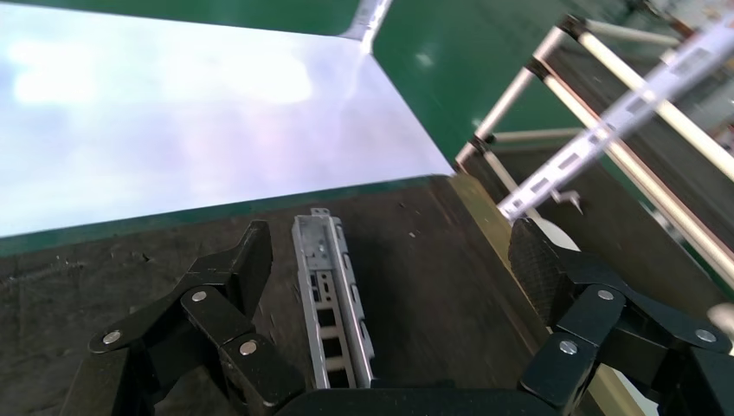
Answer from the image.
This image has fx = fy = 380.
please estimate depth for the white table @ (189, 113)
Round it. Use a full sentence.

The white table @ (189, 113) has a depth from the camera of 17 inches.

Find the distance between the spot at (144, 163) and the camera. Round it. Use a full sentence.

The distance between the lens and the spot at (144, 163) is 15 inches.

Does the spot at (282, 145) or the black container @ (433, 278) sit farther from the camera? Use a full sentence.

For the spot at (282, 145) versus the black container @ (433, 278), the deeper object is the spot at (282, 145).

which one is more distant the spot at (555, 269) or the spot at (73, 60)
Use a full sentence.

Of the spot at (555, 269) and the spot at (73, 60), the more distant from the viewpoint is the spot at (73, 60).

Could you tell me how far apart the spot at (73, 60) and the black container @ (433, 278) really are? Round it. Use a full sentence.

A straight line from the spot at (73, 60) to the black container @ (433, 278) would be 17 inches long.

